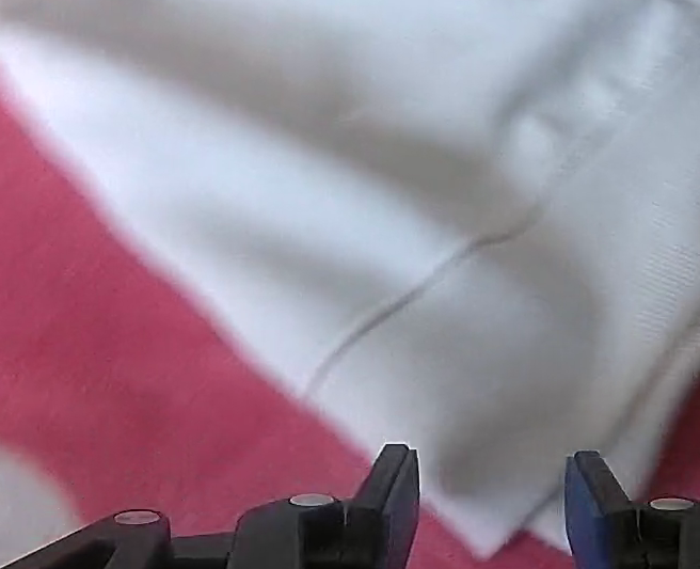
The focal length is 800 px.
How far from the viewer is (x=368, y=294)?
8.62 inches

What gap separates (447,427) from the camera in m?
0.192

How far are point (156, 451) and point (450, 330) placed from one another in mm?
85

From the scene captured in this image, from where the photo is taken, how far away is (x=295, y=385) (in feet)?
0.668

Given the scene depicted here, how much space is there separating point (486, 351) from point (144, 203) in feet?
0.374

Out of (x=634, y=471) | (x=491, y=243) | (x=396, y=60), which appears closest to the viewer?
(x=634, y=471)

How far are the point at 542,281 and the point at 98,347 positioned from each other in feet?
0.424

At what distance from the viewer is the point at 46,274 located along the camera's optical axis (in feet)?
0.805

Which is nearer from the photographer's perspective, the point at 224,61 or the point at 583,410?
the point at 583,410

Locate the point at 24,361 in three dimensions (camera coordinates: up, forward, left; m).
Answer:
(-0.022, 0.225, 0.098)

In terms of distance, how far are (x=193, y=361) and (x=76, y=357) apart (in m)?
0.036

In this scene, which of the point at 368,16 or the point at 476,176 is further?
the point at 368,16

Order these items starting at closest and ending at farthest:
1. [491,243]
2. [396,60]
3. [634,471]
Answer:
[634,471] → [491,243] → [396,60]

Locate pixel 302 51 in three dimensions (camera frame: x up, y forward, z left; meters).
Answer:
(0.085, 0.286, 0.019)

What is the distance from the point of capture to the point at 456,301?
0.216 metres

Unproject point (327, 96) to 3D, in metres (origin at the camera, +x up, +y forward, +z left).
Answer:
(0.064, 0.271, 0.009)

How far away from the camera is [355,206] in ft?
0.786

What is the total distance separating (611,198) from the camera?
23.4 centimetres

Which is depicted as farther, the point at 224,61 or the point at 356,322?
the point at 224,61

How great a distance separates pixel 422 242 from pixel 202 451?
8.5cm

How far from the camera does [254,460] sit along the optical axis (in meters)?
0.204

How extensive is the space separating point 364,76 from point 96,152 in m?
0.096

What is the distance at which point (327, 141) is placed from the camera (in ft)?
0.845
